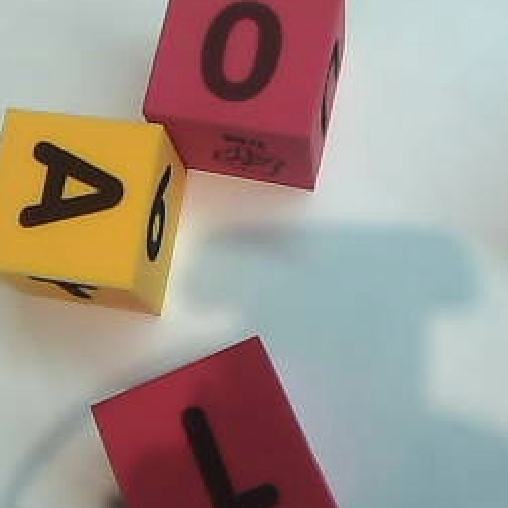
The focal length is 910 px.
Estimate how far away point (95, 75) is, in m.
0.332
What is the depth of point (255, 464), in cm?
23.8
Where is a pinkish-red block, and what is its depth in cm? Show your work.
Pixel: (244, 75)
Edge pixels: (156, 54), (335, 85)
Apparent span = sqrt((335 - 156)^2 + (85 - 54)^2) = 182 px
Real span ≈ 5.3 cm
Depth = focal length * real span / apparent span = 910 * 5.3 / 182 = 26.5 cm
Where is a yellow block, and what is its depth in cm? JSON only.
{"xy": [87, 188], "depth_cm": 26.7}
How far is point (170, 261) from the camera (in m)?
0.304
